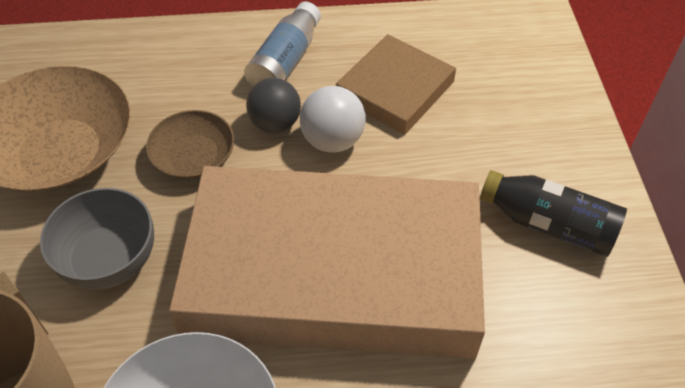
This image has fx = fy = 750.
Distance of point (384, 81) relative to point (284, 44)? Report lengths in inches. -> approximately 4.5 inches
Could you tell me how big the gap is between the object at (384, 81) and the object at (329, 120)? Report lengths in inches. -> approximately 0.8 inches
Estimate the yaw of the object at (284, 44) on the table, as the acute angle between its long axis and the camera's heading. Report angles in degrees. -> approximately 24°
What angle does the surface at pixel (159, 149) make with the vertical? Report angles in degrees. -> approximately 52°
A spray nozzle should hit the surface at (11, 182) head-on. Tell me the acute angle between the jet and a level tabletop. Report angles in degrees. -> approximately 45°
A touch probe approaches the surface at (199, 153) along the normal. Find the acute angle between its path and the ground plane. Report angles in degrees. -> approximately 90°
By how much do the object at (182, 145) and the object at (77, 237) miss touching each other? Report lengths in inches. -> approximately 1.8 inches
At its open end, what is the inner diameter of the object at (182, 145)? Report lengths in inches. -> approximately 3.3 inches
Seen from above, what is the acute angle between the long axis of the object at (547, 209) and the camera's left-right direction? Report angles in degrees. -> approximately 26°
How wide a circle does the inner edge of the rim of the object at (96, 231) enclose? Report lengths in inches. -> approximately 3.7 inches
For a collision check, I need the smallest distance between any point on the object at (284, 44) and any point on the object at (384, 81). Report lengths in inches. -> approximately 2.1 inches
